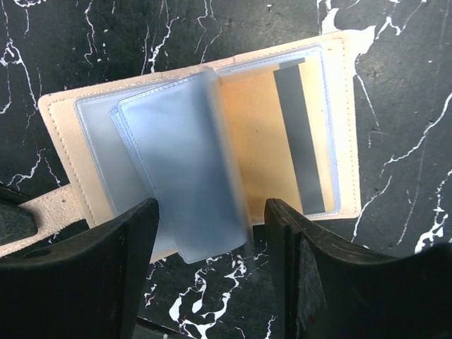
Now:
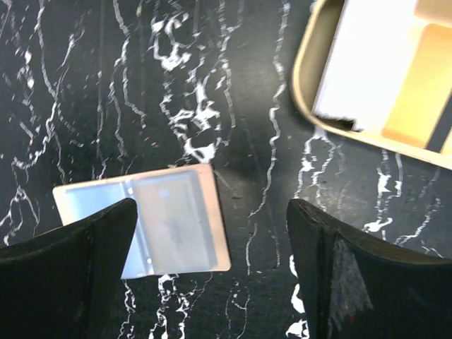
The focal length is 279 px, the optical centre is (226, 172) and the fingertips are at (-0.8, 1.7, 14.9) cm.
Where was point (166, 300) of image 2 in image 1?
[213, 260]
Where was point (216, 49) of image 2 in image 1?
out of view
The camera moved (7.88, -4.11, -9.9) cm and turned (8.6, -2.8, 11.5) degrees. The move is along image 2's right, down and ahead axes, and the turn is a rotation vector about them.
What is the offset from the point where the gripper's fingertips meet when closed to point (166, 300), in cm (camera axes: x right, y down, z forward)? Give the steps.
In image 1: (213, 260)
Lens distortion: small
With the camera's turn undone = (213, 260) rotated by (-8.6, 2.8, -11.5) degrees = (249, 308)
Parallax in x = 249 - 166 = 83 px
Pixels from centre = 249 - 226 = 23 px
Depth = (focal length * move right - pixels from centre * move ahead) / parallax = (279 * 7.88 - 23 * (-9.9)) / 83 = (2198.52 - (-227.7)) / 83 = 2426.22 / 83 = 29.2 cm
Right of the camera ~ -6.4 cm
Down from the camera ~ 13.6 cm
From the fingertips = (right, down, depth) - fingertips = (-6.4, 13.6, 29.2) - (-0.8, 1.7, 14.9) = (-5.6, 11.9, 14.3) cm
Between the fingers? no
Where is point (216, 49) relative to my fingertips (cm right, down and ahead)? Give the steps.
In image 1: out of view, so can't triangulate
Depth ~ 22.6 cm
Right of the camera = (x - centre x) * depth / focal length = (216 - 226) * 22.6 / 279 = -0.8 cm
Down from the camera = (y - centre y) * depth / focal length = (49 - 172) * 22.6 / 279 = -10.0 cm
From the fingertips = (right, down, depth) - fingertips = (-0.8, -10.0, 22.6) - (-0.8, 1.7, 14.9) = (0.0, -11.7, 7.7) cm
Between the fingers? no
